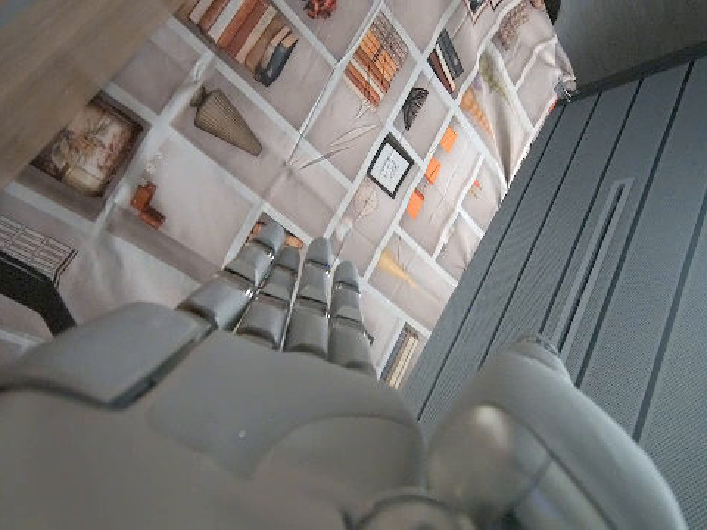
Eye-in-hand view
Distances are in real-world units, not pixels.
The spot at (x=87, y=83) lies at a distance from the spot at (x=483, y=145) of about 2.9 feet.
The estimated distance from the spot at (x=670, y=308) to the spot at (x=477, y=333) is 2.3 feet.
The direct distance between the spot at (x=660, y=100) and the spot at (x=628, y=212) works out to 2.1 feet.
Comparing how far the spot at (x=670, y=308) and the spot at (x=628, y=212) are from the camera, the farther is the spot at (x=628, y=212).
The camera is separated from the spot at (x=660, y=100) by 5.4 feet.
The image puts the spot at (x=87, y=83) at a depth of 1.5 feet.
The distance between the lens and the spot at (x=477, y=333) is 5.4 feet.
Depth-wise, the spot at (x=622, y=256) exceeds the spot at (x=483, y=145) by 1.3 feet.
